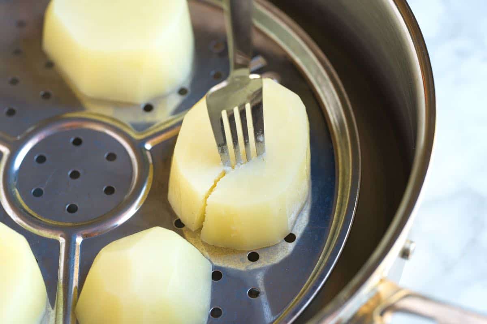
> Check the photo: how much farther is pixel 436,43 than the fork tine near 234,136, in centimeters? Tell me briefly.
Something like 11cm.
> What's the z-distance of the peeled potato near 246,185 from the camera, in centimeters? Answer in a sentence.
It's about 36cm away.
> What's the straight distance from the fork tine near 234,136 over to the peeled potato near 246,185, in centimeters? Answer in a sentence.
I get 2cm.
> Give me the range from the camera to pixel 465,82. In centimeters, please. Tell me briefly.
Depth: 46cm.
> camera to pixel 70,209 distance pls
In centimeters, please. Answer in a sentence.
That's 39cm.
> Report the point-to-point distance between pixel 70,209 and pixel 436,43. In centimeters, please. Tell me briefly.
roughly 21cm
> Please compute the straight-line distance between pixel 465,82 and pixel 100,63. In centimeters, please. Answer in a sentence.
That's roughly 19cm.
